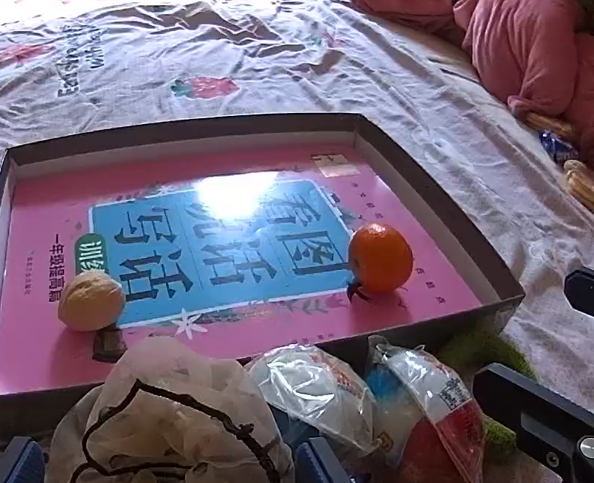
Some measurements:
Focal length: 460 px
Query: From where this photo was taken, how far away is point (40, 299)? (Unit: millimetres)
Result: 225 mm
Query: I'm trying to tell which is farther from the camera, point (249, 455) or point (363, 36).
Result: point (363, 36)
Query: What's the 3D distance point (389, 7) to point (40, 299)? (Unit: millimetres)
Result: 941 mm
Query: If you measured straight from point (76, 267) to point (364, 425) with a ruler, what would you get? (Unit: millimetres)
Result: 194 mm
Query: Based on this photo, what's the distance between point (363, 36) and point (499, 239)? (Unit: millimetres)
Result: 482 mm
